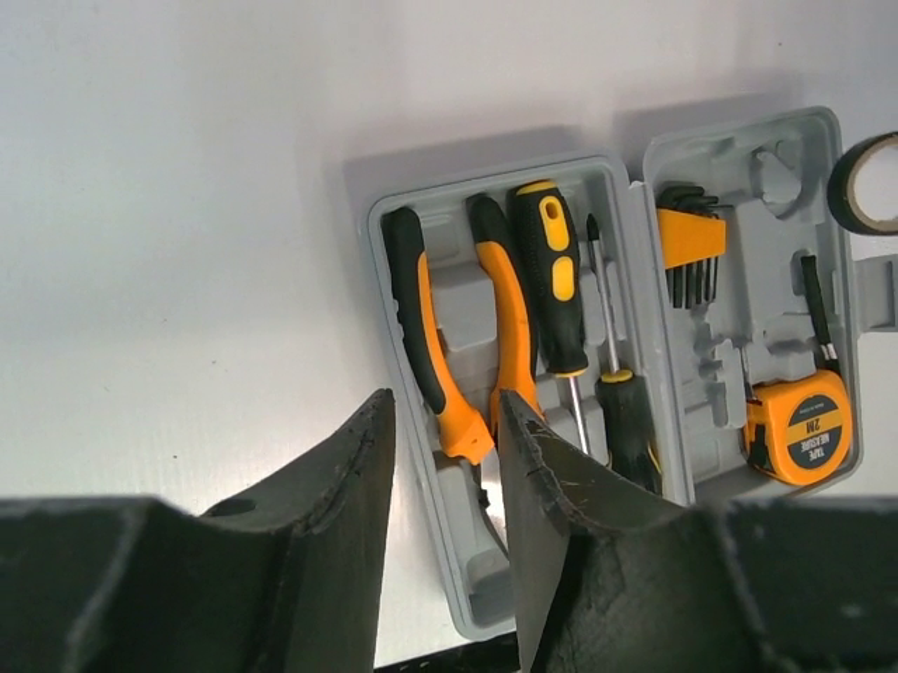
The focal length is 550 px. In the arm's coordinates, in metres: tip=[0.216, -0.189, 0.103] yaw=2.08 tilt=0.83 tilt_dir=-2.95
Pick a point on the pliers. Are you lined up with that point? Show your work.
Pliers: at (423, 337)
Spot straight below the gripper: (390, 368)
Offset right in the image ≈ 0.013 m
Offset up in the image ≈ 0.012 m
Image right, in the arm's axes = (cos(yaw), sin(yaw)) = (cos(2.08), sin(2.08)) = (-0.487, 0.873)
Image up, in the arm's axes = (-sin(yaw), cos(yaw)) = (-0.873, -0.487)
Move = offset right × image right + offset up × image up = 0.013 × (-0.487, 0.873) + 0.012 × (-0.873, -0.487) = (-0.017, 0.006) m
Goal = tip + move = (0.216, -0.189) + (-0.017, 0.006) = (0.199, -0.183) m
Distance to move = √((-0.017)² + 0.006²) = 0.018 m
Lined up (within 0.02 m)? 0.018 < 0.02, so yes
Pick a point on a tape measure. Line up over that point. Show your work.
Tape measure: at (803, 428)
Spot straight below the gripper: (390, 368)
Offset right in the image ≈ 0.217 m
Offset up in the image ≈ -0.043 m
Image right, in the arm's axes = (cos(yaw), sin(yaw)) = (cos(2.08), sin(2.08)) = (-0.487, 0.873)
Image up, in the arm's axes = (-sin(yaw), cos(yaw)) = (-0.873, -0.487)
Move = offset right × image right + offset up × image up = 0.217 × (-0.487, 0.873) + (-0.043) × (-0.873, -0.487) = (-0.068, 0.210) m
Goal = tip + move = (0.216, -0.189) + (-0.068, 0.210) = (0.148, 0.021) m
Distance to move = √((-0.068)² + 0.210²) = 0.221 m
Lined up to begin with (within 0.02 m)? 0.221 ≥ 0.02, so no
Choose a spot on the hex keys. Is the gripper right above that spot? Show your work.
Hex keys: at (688, 239)
Spot straight below the gripper: (390, 368)
Offset right in the image ≈ 0.148 m
Offset up in the image ≈ 0.054 m
Image right, in the arm's axes = (cos(yaw), sin(yaw)) = (cos(2.08), sin(2.08)) = (-0.487, 0.873)
Image up, in the arm's axes = (-sin(yaw), cos(yaw)) = (-0.873, -0.487)
Move = offset right × image right + offset up × image up = 0.148 × (-0.487, 0.873) + 0.054 × (-0.873, -0.487) = (-0.119, 0.103) m
Goal = tip + move = (0.216, -0.189) + (-0.119, 0.103) = (0.097, -0.086) m
Distance to move = √((-0.119)² + 0.103²) = 0.157 m
Lined up (within 0.02 m)? 0.157 ≥ 0.02, so no
